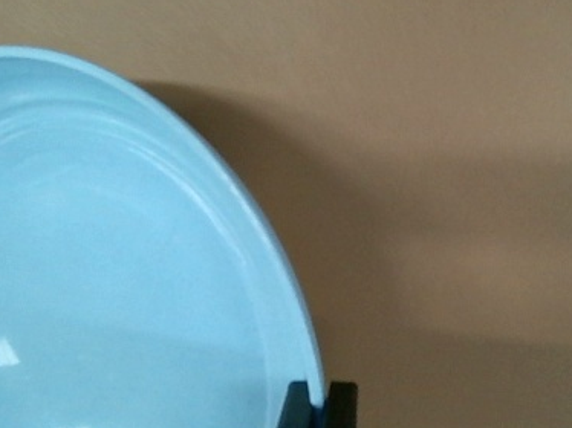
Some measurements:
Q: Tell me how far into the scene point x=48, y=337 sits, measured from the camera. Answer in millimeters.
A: approx. 217 mm
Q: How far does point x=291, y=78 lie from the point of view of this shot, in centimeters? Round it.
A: approx. 21 cm
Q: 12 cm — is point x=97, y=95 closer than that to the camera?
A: no
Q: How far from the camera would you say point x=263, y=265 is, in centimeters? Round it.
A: approx. 18 cm
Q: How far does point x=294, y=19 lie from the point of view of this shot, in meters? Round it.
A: approx. 0.21 m
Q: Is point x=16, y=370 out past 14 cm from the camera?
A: yes
